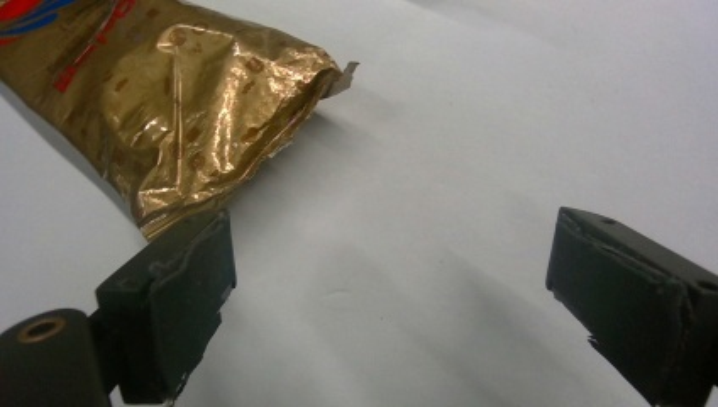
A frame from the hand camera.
3D distance between the spot at (368, 95) and the spot at (705, 178): 5 inches
Euclidean distance the spot at (617, 126) to the spot at (319, 390): 6 inches
the spot at (705, 178) depth estimate: 5 inches
